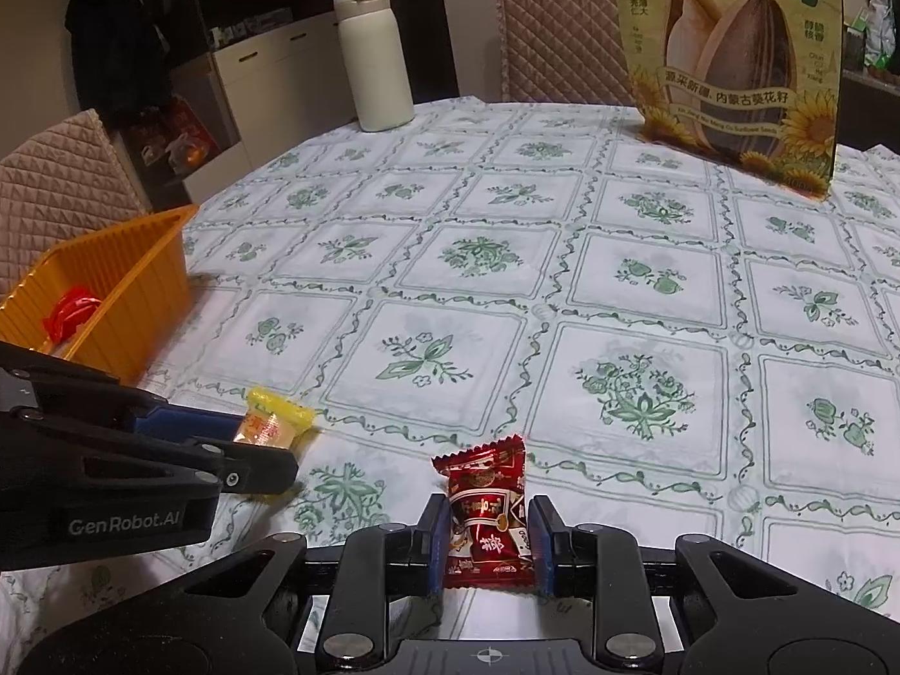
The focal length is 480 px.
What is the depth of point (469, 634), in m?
0.145
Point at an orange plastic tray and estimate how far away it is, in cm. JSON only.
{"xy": [144, 307], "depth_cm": 24.6}
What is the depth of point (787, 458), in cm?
17.1
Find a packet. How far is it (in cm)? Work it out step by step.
Position in the image: (488, 554)
Opposite edges: (477, 446), (489, 586)
Apparent span = sqrt((489 - 477)^2 + (586 - 446)^2) = 141 px
Real span ≈ 4.5 cm
Depth = focal length * real span / apparent span = 480 * 4.5 / 141 = 15.3 cm
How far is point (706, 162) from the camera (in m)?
0.354
